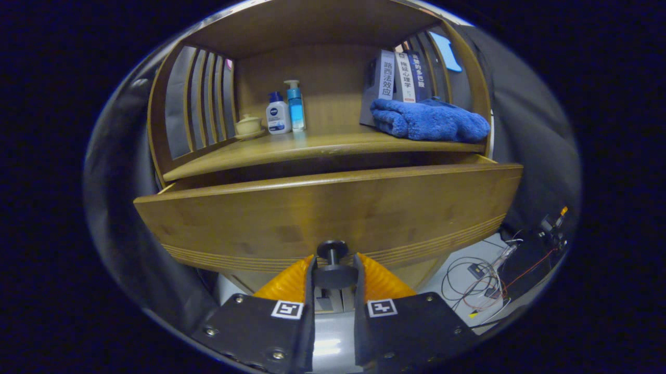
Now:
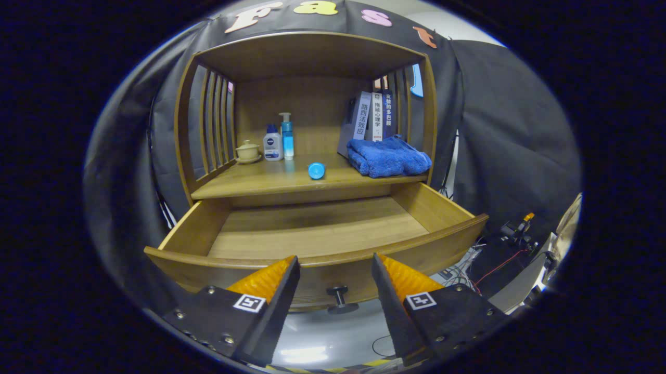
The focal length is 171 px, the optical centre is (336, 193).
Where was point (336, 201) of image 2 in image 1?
hidden
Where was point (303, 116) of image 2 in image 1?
[315, 85]
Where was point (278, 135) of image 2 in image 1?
[283, 104]
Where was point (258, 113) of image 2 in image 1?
[263, 87]
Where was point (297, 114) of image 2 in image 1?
[308, 83]
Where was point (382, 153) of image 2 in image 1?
[424, 106]
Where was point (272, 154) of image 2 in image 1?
[277, 126]
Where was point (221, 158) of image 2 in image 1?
[215, 136]
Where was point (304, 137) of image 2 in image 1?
[317, 107]
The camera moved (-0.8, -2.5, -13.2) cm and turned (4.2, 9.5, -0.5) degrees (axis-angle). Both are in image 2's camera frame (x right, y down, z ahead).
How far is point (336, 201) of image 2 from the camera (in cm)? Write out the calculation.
In image 1: hidden, so can't triangulate
Depth by eye ≈ 47.8 cm
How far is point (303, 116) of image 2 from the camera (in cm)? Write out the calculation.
In image 1: (315, 85)
Lens distortion: too large to triangulate
Depth by eye ≈ 55.5 cm
